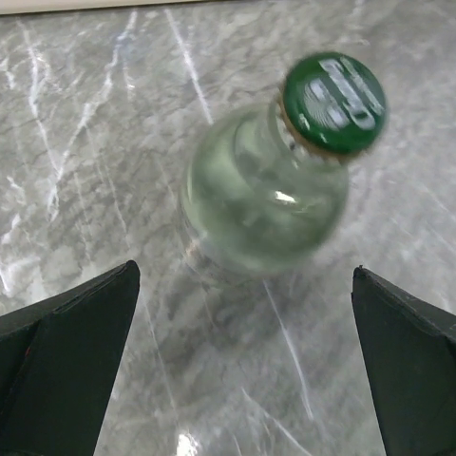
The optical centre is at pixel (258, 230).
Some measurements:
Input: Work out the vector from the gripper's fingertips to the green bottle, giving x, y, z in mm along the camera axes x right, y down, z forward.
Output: (8, -30, -40)
